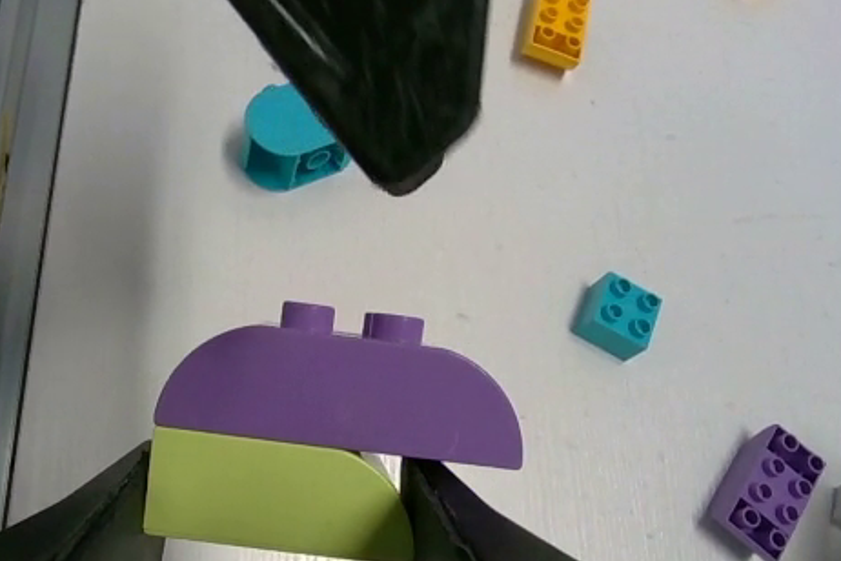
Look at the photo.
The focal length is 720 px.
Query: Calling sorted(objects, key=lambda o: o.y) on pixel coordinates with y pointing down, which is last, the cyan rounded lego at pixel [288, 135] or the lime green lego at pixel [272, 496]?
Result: the lime green lego
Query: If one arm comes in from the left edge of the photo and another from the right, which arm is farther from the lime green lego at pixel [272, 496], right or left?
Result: right
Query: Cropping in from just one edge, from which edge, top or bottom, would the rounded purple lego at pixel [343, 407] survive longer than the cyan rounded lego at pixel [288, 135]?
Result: top
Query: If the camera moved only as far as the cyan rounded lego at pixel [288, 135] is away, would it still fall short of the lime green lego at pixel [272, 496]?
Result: no
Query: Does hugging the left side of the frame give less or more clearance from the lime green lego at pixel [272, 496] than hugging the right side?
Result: less
